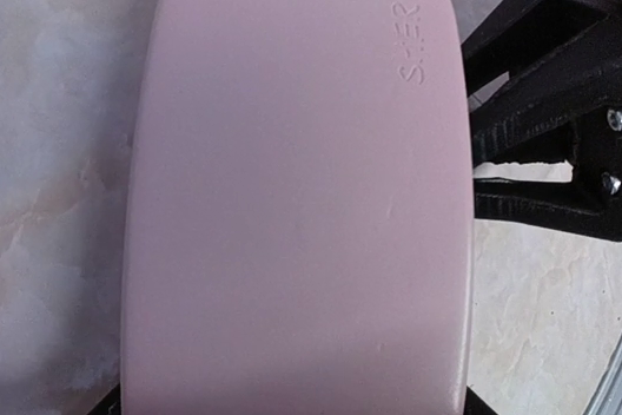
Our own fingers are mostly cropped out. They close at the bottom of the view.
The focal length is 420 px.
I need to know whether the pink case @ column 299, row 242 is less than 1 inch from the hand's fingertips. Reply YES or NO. NO
